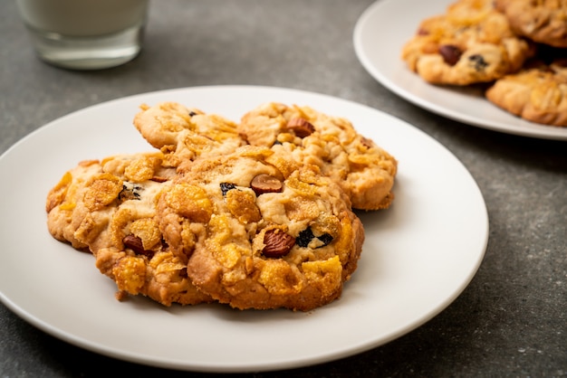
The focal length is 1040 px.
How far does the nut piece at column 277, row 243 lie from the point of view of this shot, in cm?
It's roughly 36.5 centimeters from the lens.

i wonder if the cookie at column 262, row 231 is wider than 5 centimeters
Yes.

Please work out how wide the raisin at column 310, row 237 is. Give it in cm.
0.7 centimeters, roughly.

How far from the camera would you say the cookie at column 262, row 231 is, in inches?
I'd estimate 14.5 inches.

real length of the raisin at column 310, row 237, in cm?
Around 1.3 centimeters long.

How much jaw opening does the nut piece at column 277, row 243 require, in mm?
The nut piece at column 277, row 243: about 10 millimeters.

